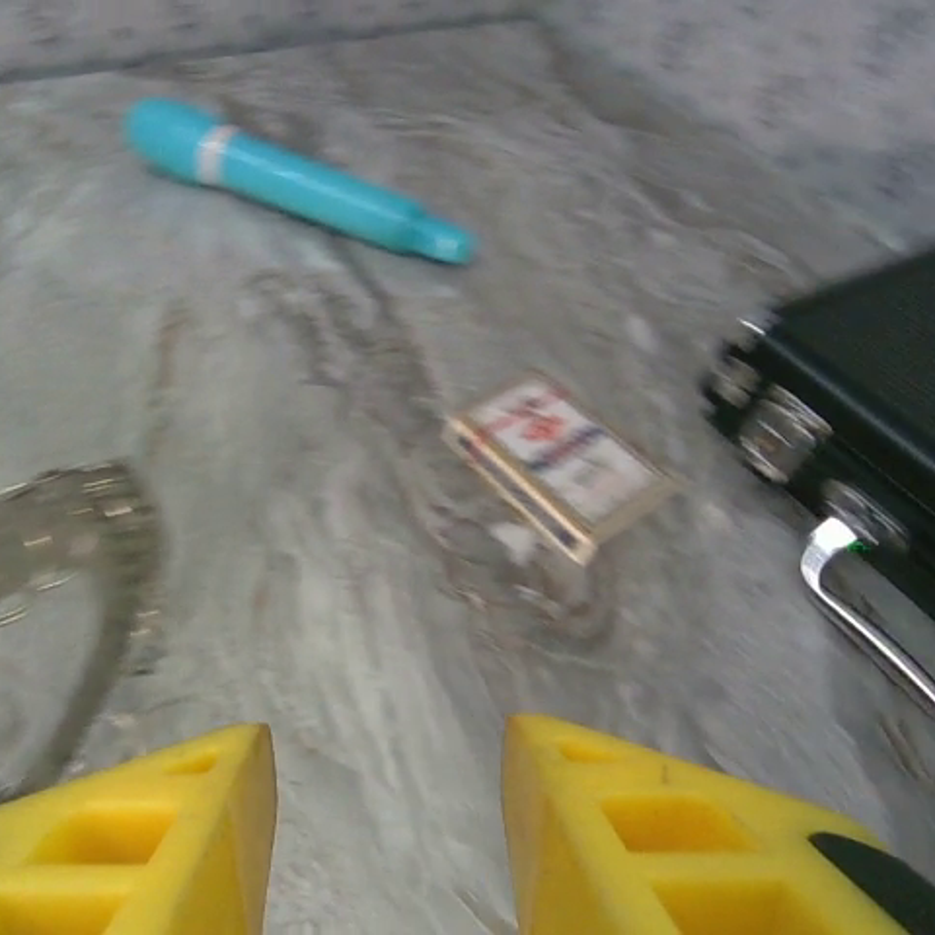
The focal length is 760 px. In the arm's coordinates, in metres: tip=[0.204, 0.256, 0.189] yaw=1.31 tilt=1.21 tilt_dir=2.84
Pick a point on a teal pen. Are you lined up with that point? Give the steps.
Teal pen: at (293, 186)
Going straight down, the gripper lands: below the image
Gap right in the image ≈ -0.041 m
Gap up in the image ≈ 0.404 m
Image right, in the arm's axes = (cos(yaw), sin(yaw)) = (cos(1.31), sin(1.31)) = (0.258, 0.966)
Image up, in the arm's axes = (-sin(yaw), cos(yaw)) = (-0.966, 0.258)
Move = gap right × image right + gap up × image up = -0.041 × (0.258, 0.966) + 0.404 × (-0.966, 0.258) = (-0.401, 0.065) m
Goal = tip + move = (0.204, 0.256) + (-0.401, 0.065) = (-0.197, 0.321) m
Distance to move = √((-0.401)² + 0.065²) = 0.406 m
Lined up (within 0.02 m)? 0.406 ≥ 0.02, so no
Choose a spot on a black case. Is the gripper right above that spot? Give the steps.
Black case: at (906, 400)
Going straight down, the gripper lands: below the image
Gap right in the image ≈ 0.231 m
Gap up in the image ≈ 0.200 m
Image right, in the arm's axes = (cos(yaw), sin(yaw)) = (cos(1.31), sin(1.31)) = (0.258, 0.966)
Image up, in the arm's axes = (-sin(yaw), cos(yaw)) = (-0.966, 0.258)
Move = gap right × image right + gap up × image up = 0.231 × (0.258, 0.966) + 0.200 × (-0.966, 0.258) = (-0.134, 0.275) m
Goal = tip + move = (0.204, 0.256) + (-0.134, 0.275) = (0.070, 0.531) m
Distance to move = √((-0.134)² + 0.275²) = 0.306 m
Lined up (within 0.02 m)? 0.306 ≥ 0.02, so no
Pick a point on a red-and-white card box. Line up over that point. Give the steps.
Red-and-white card box: at (560, 462)
Going straight down, the gripper lands: below the image
Gap right in the image ≈ 0.094 m
Gap up in the image ≈ 0.199 m
Image right, in the arm's axes = (cos(yaw), sin(yaw)) = (cos(1.31), sin(1.31)) = (0.258, 0.966)
Image up, in the arm's axes = (-sin(yaw), cos(yaw)) = (-0.966, 0.258)
Move = gap right × image right + gap up × image up = 0.094 × (0.258, 0.966) + 0.199 × (-0.966, 0.258) = (-0.168, 0.142) m
Goal = tip + move = (0.204, 0.256) + (-0.168, 0.142) = (0.036, 0.398) m
Distance to move = √((-0.168)² + 0.142²) = 0.220 m
Already lined up (within 0.02 m)? 0.220 ≥ 0.02, so no
